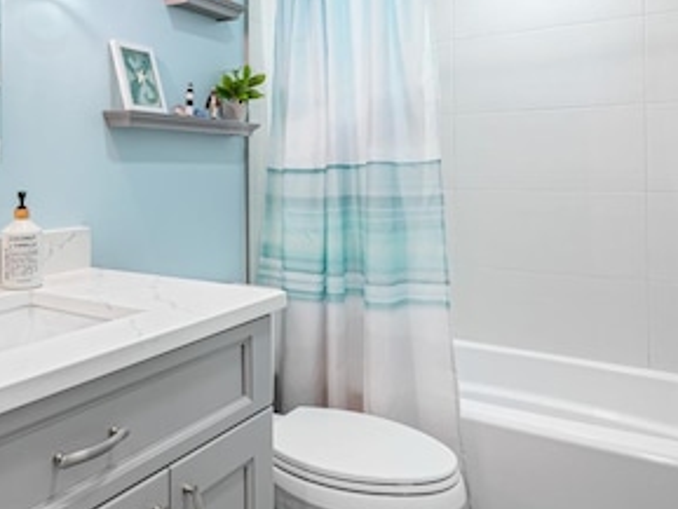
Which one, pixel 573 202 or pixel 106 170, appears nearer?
pixel 106 170

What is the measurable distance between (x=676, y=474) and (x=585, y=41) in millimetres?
1504

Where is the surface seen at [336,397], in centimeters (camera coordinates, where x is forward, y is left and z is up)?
(211, 4, -44)

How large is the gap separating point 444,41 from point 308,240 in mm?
1229

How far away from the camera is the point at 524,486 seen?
6.62 feet

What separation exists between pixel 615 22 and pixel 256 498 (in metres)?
2.14

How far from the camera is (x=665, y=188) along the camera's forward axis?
2.52m

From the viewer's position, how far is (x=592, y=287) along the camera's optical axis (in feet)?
8.70

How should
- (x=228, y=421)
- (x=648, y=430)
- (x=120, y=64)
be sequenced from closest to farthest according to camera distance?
(x=228, y=421) → (x=120, y=64) → (x=648, y=430)

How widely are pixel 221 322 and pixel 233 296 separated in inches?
5.3

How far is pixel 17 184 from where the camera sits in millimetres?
1292

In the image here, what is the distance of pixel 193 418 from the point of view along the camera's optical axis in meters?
1.06

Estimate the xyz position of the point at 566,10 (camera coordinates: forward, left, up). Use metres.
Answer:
(2.58, -0.81, 0.94)

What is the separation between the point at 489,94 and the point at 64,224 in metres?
1.88

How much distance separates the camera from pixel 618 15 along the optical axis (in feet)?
8.25

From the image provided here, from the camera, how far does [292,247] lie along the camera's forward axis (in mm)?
2110

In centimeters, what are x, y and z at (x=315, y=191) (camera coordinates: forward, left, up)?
(206, 9, 21)

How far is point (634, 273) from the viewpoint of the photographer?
2591 mm

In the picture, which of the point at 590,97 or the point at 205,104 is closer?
the point at 205,104

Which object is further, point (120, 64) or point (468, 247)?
point (468, 247)

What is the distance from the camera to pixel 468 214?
282cm

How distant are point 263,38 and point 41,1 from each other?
1.00 metres

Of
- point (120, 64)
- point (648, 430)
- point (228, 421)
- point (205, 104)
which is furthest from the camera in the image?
point (648, 430)
